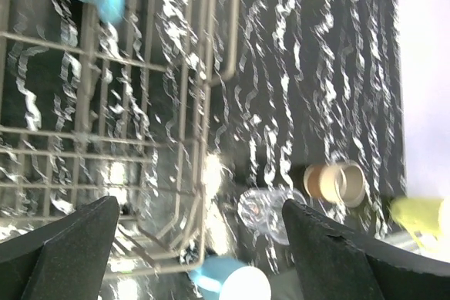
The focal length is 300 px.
To line up with the blue mug at pixel <235, 288>, the gripper must shift right.
The gripper's remaining advance to be level with the blue mug at pixel <235, 288> is 2 inches.
